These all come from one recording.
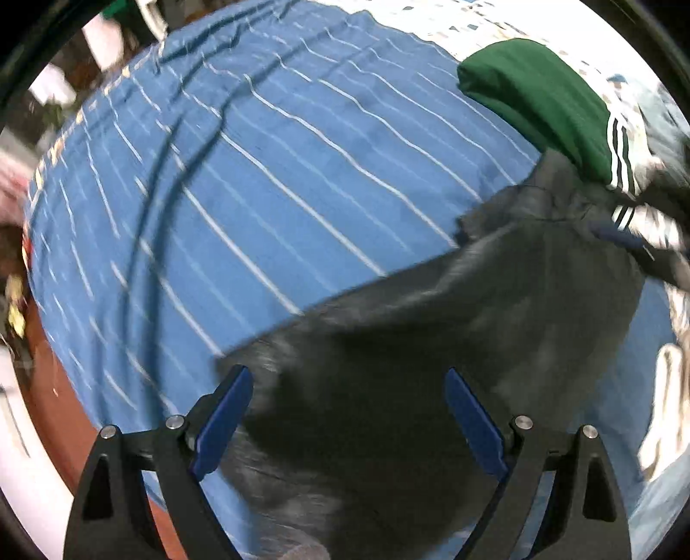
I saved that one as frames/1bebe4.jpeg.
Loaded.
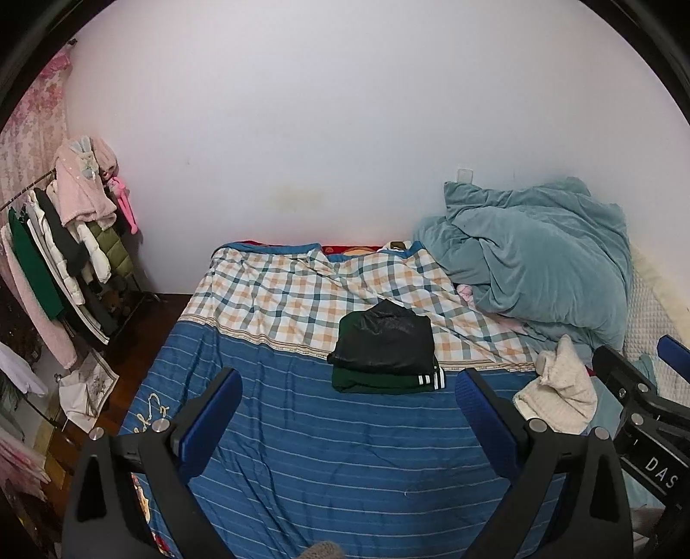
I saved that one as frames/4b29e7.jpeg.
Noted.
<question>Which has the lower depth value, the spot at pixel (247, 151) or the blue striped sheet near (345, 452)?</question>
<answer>The blue striped sheet near (345, 452) is nearer.</answer>
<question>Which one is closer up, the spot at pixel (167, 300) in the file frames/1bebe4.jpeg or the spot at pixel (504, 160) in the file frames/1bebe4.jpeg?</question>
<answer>Looks like the spot at pixel (167, 300) in the file frames/1bebe4.jpeg.</answer>
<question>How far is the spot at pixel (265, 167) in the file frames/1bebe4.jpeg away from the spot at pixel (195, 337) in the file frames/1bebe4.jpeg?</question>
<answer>Looks like 15.7 cm.</answer>
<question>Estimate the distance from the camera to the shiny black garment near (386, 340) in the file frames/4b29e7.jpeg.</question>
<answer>Estimated at 70.7 cm.</answer>
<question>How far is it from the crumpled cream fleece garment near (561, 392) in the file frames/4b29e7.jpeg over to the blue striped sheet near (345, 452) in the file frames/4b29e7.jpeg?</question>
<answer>It's about 64.6 cm.</answer>
